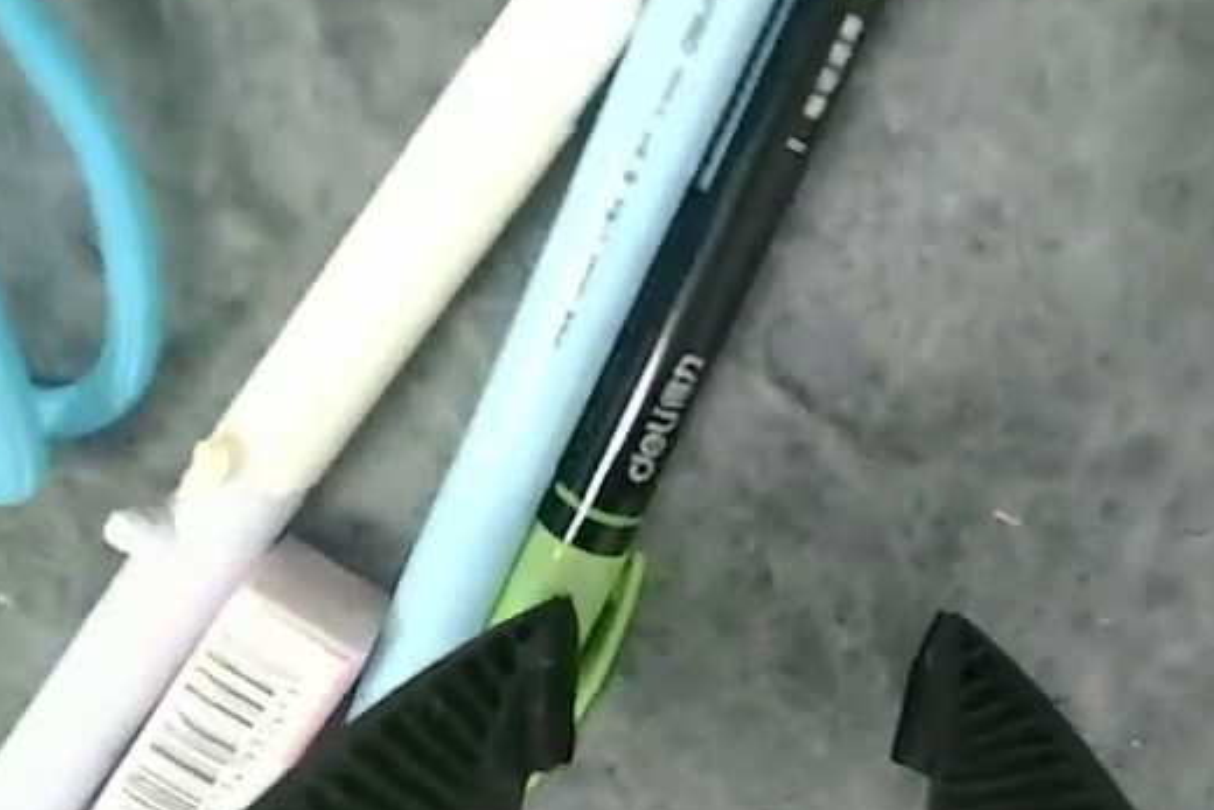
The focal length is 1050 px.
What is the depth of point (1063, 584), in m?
0.127
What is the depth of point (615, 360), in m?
0.112
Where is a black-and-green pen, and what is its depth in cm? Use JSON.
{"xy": [752, 250], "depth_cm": 10.9}
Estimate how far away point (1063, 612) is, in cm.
12.8
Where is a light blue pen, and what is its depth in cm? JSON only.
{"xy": [589, 306], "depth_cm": 10.9}
